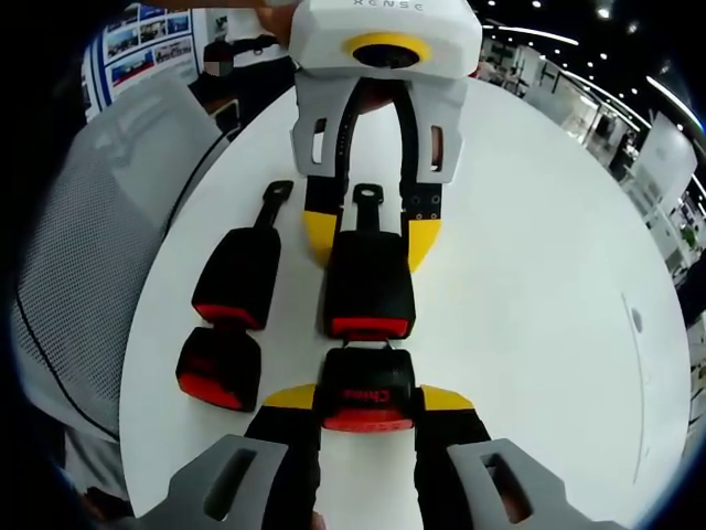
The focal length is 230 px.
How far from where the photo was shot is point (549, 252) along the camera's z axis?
0.653ft

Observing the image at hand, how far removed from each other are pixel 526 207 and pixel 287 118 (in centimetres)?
41.4

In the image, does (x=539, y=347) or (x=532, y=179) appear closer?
(x=539, y=347)

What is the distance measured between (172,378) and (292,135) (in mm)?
193

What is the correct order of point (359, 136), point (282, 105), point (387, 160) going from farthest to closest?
1. point (282, 105)
2. point (359, 136)
3. point (387, 160)

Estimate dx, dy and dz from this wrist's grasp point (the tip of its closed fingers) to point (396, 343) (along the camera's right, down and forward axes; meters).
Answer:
(0.020, -0.015, 0.024)

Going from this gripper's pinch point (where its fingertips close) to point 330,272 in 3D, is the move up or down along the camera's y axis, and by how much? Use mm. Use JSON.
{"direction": "up", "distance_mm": 63}

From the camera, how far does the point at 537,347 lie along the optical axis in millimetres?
146

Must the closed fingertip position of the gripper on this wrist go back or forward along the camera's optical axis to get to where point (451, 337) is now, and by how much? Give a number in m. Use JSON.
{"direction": "forward", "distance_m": 0.027}

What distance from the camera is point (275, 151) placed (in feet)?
0.90

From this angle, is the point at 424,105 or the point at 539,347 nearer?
the point at 424,105

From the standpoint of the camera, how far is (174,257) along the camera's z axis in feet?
0.60

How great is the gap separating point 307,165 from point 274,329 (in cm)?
11.0

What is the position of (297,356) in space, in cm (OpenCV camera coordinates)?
(-4.1, 5.4, 14.3)

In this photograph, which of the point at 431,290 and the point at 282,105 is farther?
the point at 282,105

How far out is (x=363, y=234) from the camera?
164mm

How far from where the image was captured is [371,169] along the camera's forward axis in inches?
9.85

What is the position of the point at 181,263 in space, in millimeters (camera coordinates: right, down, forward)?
(-172, -10, 178)

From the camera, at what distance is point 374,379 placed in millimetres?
111

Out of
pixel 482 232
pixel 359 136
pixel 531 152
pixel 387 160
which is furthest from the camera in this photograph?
pixel 531 152

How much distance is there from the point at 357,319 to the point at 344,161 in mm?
93

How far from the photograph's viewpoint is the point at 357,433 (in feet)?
0.39

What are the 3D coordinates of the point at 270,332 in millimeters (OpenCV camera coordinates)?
(-62, 41, 150)

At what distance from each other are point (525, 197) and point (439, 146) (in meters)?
0.22

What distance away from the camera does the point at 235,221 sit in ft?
0.67

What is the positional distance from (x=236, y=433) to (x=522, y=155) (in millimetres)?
553

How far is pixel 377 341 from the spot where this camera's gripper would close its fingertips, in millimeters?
25
